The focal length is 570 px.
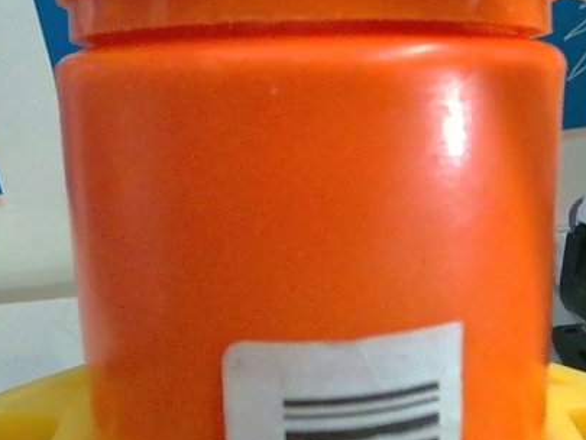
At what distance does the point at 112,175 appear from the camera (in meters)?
0.052

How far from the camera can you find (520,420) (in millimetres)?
60

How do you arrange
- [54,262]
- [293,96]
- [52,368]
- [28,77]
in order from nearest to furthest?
1. [293,96]
2. [52,368]
3. [28,77]
4. [54,262]

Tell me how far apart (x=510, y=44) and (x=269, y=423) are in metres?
0.041

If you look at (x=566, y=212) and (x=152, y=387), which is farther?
(x=566, y=212)

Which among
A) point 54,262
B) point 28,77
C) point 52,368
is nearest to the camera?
point 52,368

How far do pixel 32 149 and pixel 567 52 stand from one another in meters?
0.653

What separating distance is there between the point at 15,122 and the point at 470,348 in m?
0.755

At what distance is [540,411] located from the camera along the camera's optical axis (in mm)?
63

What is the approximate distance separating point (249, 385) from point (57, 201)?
753 mm

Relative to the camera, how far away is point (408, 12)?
0.048 meters

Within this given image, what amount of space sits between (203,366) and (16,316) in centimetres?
73.9

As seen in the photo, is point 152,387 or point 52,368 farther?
point 52,368

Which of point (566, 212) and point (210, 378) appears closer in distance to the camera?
point (210, 378)

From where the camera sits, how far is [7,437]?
2.83 inches

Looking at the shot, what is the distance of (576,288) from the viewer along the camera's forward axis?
38.0 cm

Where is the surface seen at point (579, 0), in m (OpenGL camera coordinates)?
(0.314, 0.240, -0.592)

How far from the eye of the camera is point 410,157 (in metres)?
0.048

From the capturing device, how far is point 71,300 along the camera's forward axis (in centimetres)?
71.9

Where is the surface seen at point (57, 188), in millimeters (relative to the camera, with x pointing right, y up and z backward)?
(-302, 41, -735)

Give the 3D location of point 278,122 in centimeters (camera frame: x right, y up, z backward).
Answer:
(-0.1, 0.8, -4.6)

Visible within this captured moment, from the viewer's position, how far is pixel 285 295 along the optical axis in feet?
0.163
